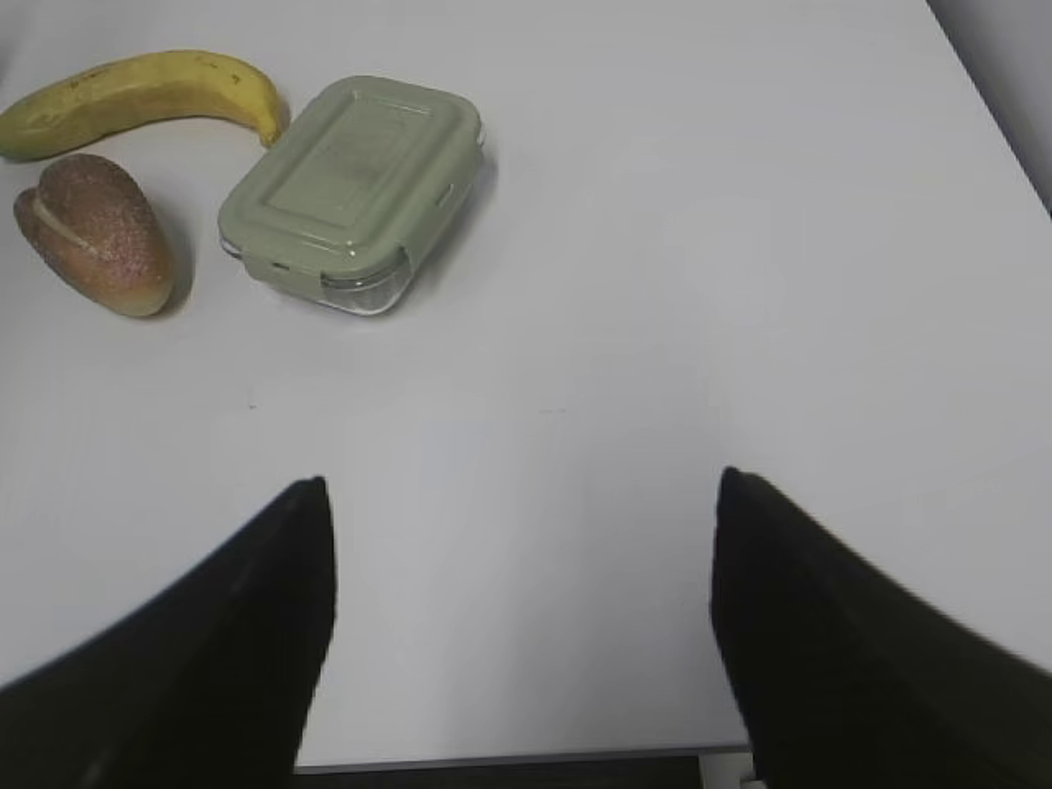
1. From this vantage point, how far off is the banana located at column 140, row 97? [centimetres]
Approximately 51.6 cm.
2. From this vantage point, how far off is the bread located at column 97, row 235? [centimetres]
Approximately 40.6 cm.
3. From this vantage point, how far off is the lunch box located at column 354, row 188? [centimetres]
Approximately 40.4 cm.
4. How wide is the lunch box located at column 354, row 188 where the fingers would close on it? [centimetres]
Approximately 10.2 cm.
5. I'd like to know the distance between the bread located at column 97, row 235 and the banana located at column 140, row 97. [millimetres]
Approximately 155 mm.
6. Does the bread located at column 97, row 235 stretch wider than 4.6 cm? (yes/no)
Yes.
